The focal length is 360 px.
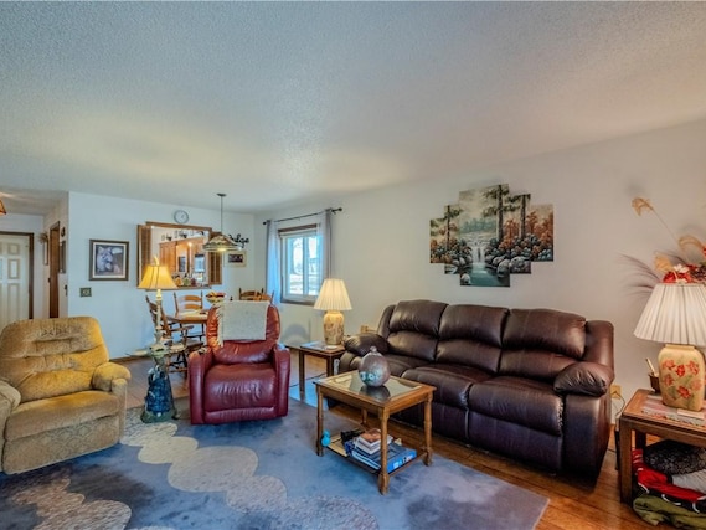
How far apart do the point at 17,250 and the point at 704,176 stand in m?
9.78

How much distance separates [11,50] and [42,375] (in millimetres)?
2194

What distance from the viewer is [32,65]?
1.92 meters

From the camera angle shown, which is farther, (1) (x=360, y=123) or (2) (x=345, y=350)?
(2) (x=345, y=350)

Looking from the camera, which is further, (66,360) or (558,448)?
(66,360)

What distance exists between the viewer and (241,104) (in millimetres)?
2380

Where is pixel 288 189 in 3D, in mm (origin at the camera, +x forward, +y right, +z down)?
(4813, -864, -1010)

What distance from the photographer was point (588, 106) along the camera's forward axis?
8.03 ft

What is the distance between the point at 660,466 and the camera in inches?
80.5

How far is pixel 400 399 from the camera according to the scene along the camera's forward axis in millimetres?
2284

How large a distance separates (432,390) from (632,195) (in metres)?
2.32

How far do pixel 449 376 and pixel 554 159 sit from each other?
2241 mm

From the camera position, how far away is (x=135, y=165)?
3.72 m

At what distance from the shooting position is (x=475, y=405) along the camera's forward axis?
8.60 ft

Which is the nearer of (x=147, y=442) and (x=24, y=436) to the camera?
(x=24, y=436)

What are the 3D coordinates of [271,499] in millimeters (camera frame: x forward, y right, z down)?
(2076, -473, 1351)

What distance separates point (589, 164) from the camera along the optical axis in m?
3.19

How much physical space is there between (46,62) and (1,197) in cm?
483

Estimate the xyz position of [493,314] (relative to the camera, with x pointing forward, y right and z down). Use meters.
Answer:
(3.27, 1.26, 0.45)

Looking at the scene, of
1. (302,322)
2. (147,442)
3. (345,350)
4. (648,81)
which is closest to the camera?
(648,81)

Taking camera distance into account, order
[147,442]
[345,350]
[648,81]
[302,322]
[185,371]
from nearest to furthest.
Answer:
[648,81] → [147,442] → [345,350] → [185,371] → [302,322]

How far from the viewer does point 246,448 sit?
2.67 meters

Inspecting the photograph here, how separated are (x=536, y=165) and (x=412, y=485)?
2992 millimetres
